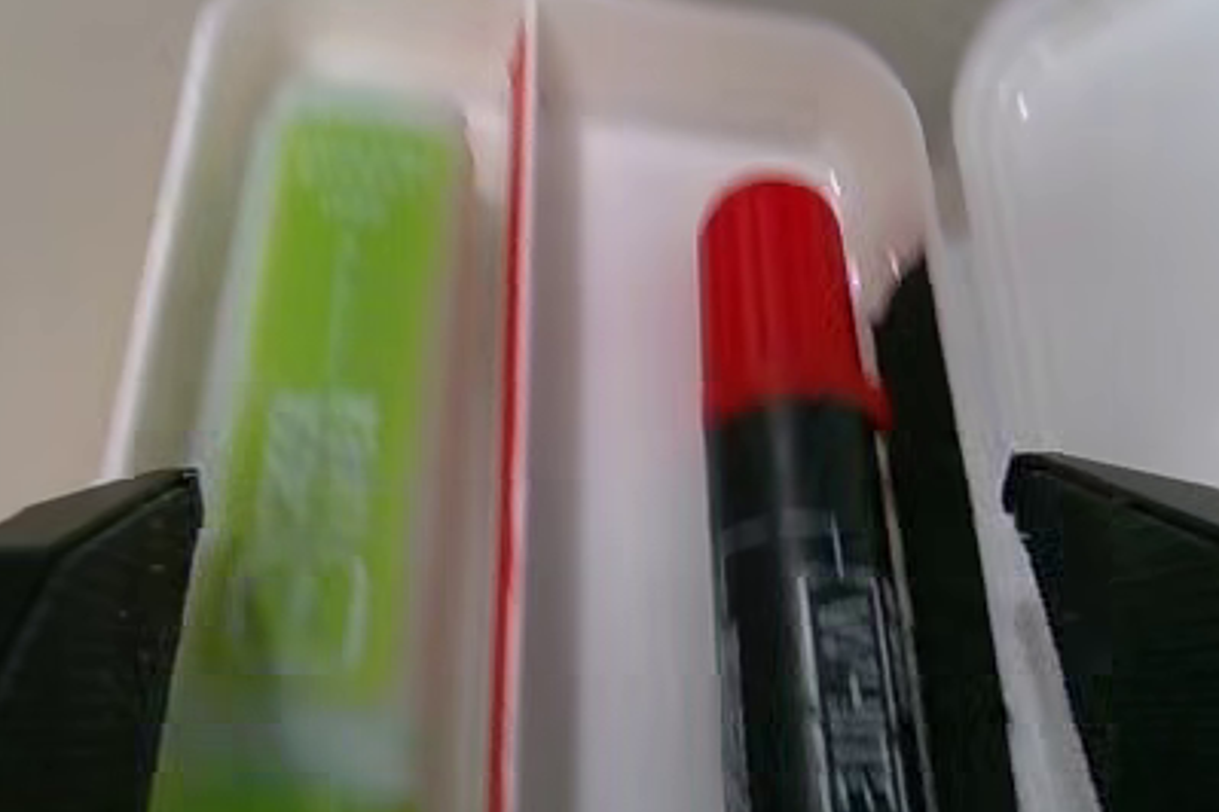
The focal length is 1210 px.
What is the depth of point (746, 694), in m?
0.113
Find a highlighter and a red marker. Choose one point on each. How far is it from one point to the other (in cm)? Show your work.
Highlighter: at (310, 706), depth ≈ 10.2 cm
Red marker: at (801, 493), depth ≈ 11.8 cm
Gap across the image ≈ 4.9 cm
Depth gap = 11.8 - 10.2 = 1.6 cm
Total distance = √(gap across the image² + depth gap²) = √(4.9² + 1.6²) = 5.2 cm
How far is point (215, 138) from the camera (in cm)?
13.7
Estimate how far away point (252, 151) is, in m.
0.131
